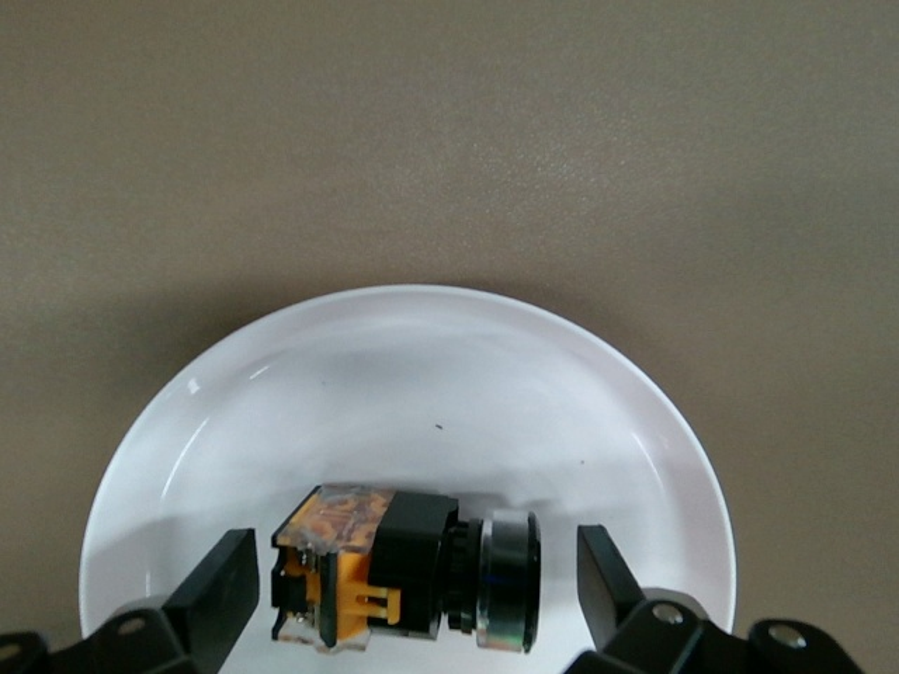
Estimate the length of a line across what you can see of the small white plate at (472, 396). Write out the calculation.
Real size ≈ 17.0 cm
Edge pixels: (103, 480), (715, 480)
Size in pixels = 715 - 103 = 612 px
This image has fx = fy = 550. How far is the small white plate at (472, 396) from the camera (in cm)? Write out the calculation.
Distance = focal length * real size / size in pixels = 550 * 17.0 / 612 = 15.3 cm
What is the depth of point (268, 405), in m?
0.158
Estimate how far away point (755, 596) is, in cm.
18.0
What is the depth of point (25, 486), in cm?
16.4
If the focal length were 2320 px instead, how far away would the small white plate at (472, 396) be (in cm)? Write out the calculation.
Distance = focal length * real size / size in pixels = 2320 * 17.0 / 612 = 64.4 cm
